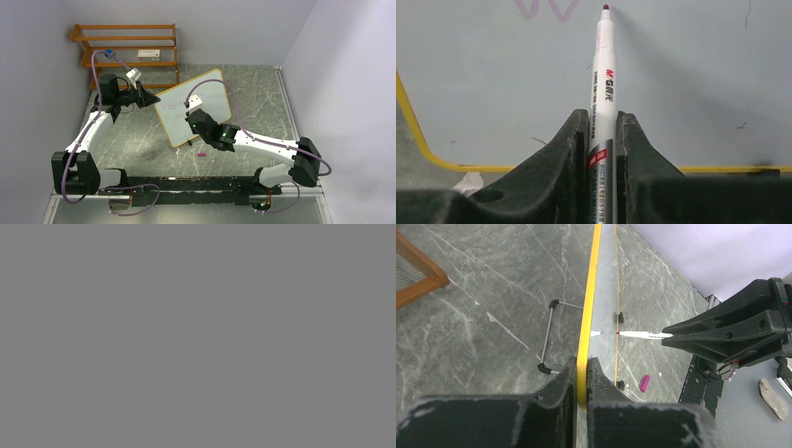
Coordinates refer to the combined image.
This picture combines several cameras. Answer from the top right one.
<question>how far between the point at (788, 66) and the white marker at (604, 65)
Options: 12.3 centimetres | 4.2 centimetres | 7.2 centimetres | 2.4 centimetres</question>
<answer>12.3 centimetres</answer>
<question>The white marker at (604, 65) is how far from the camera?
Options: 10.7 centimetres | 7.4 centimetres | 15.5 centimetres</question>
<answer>15.5 centimetres</answer>
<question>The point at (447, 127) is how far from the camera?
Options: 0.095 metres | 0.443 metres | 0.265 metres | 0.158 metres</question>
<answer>0.265 metres</answer>
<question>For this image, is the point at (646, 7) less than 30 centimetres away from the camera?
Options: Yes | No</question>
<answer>Yes</answer>
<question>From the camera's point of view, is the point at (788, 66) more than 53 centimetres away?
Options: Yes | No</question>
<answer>No</answer>
